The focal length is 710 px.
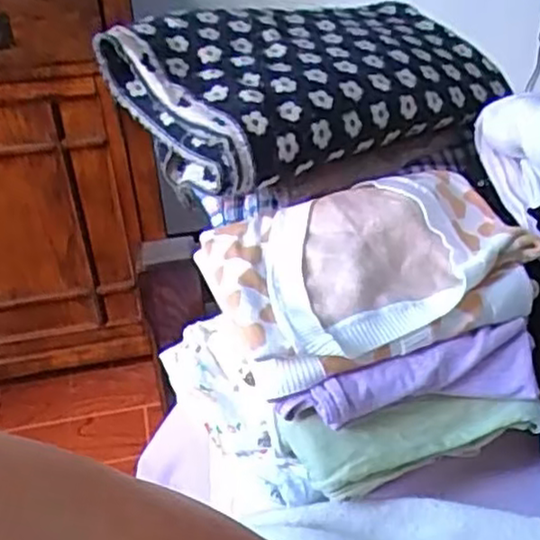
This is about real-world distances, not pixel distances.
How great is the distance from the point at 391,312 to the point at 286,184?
137 mm

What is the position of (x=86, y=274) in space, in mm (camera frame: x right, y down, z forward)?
(-376, 12, 1492)

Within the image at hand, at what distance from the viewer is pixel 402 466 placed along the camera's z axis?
0.485 metres

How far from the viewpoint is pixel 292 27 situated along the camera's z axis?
0.678 meters

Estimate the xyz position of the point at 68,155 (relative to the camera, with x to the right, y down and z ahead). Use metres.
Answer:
(-0.379, -0.214, 1.390)

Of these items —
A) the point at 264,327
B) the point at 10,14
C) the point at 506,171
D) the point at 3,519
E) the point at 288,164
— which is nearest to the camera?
the point at 3,519

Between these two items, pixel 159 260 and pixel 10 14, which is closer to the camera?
pixel 159 260

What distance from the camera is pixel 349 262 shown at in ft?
1.705

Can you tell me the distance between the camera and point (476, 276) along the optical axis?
1.684 ft

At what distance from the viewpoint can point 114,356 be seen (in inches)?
60.49

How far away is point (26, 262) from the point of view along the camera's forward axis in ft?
4.721

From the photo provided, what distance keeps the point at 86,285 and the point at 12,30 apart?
1.628ft

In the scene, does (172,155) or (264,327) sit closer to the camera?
(264,327)

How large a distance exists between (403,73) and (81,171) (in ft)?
3.092

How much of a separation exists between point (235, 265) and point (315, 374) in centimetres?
10.5

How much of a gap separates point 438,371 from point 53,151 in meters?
1.066

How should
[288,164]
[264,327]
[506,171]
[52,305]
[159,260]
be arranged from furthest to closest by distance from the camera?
[52,305]
[159,260]
[506,171]
[288,164]
[264,327]

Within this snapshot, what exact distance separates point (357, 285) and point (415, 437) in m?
0.116

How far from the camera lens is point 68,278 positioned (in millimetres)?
1474

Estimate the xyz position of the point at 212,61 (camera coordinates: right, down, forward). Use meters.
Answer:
(-0.048, -0.174, 0.618)

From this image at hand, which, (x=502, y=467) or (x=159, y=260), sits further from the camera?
(x=159, y=260)

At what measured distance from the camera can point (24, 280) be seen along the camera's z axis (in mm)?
1457

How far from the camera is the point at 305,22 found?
68.9 cm
